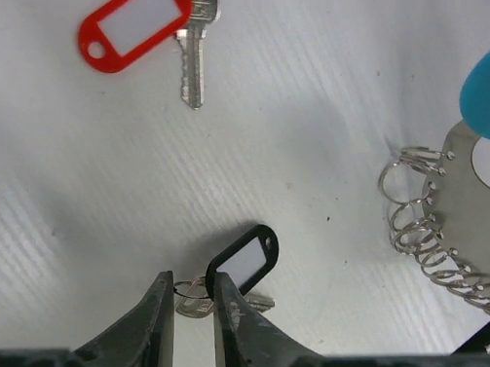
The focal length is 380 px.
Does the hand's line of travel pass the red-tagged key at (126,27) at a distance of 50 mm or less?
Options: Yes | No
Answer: No
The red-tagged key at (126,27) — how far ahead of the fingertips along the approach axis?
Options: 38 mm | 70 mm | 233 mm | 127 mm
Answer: 70 mm
